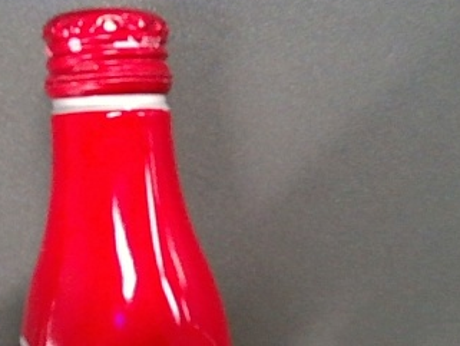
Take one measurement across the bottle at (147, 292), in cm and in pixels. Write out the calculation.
True span: about 4.2 cm
Edges: (29, 294), (216, 291)
Apparent span = sqrt((216 - 29)^2 + (294 - 291)^2) = 187 px
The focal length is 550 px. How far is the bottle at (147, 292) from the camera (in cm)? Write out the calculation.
Distance from the camera = focal length * true span / apparent span = 550 * 4.2 / 187 = 12.4 cm
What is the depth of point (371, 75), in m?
0.157
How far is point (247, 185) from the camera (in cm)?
15.9
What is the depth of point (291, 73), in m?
0.155
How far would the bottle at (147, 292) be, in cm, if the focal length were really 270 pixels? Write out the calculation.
Distance from the camera = focal length * true span / apparent span = 270 * 4.2 / 187 = 6.1 cm
